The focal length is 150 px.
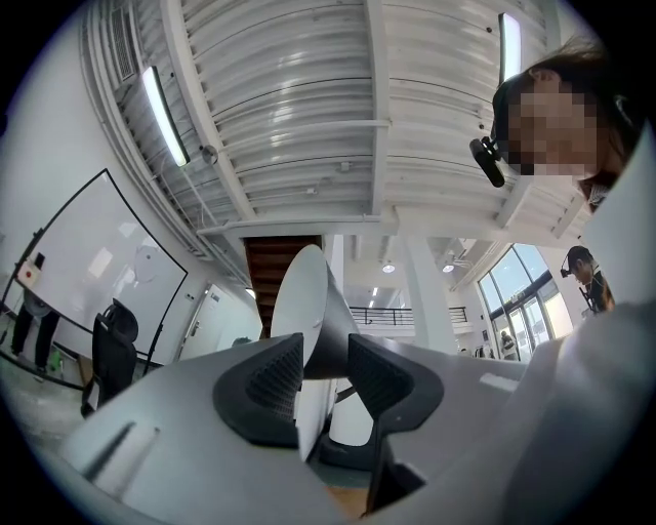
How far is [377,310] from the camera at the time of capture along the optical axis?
7376 millimetres

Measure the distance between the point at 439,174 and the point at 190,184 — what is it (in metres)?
3.016

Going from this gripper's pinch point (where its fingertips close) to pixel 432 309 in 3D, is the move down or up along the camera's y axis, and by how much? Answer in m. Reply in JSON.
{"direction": "down", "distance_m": 0.301}

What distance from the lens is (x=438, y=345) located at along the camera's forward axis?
2.703 feet

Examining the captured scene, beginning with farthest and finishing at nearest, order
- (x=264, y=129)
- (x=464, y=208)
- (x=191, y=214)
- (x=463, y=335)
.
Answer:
(x=463, y=335) > (x=191, y=214) > (x=464, y=208) > (x=264, y=129)

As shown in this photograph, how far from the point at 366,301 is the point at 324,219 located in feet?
22.915

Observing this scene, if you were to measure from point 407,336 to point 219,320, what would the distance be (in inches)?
281.30

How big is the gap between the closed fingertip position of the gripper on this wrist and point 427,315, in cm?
115.6

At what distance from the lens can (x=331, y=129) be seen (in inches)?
47.10

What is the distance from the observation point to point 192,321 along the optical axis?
2.426m

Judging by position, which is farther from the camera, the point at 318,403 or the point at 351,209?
the point at 351,209

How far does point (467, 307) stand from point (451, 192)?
26.803 feet

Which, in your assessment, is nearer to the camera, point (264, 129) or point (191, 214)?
point (264, 129)

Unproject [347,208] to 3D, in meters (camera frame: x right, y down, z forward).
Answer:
(0.255, -0.645, 1.841)

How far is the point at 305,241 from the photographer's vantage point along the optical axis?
2.188 m

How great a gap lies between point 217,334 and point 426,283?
13.863 ft

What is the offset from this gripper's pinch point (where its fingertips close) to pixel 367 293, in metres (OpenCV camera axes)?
(2.018, 1.606, 7.457)

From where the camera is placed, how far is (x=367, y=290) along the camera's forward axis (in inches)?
294.07

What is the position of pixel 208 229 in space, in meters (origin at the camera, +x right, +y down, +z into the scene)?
(-1.873, -0.502, 2.073)

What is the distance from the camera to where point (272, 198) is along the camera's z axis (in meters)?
1.884

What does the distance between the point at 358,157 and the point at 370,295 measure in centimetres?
710.9

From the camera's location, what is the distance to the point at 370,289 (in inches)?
292.81

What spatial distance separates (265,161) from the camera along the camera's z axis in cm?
148.8

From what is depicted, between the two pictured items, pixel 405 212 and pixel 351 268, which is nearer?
pixel 405 212

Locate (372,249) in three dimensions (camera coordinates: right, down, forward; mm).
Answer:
(1965, -488, 6543)

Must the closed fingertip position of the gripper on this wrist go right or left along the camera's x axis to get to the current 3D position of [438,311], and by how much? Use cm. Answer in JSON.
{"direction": "right", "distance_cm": 80.3}

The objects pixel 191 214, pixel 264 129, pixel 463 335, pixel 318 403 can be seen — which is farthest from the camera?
pixel 463 335
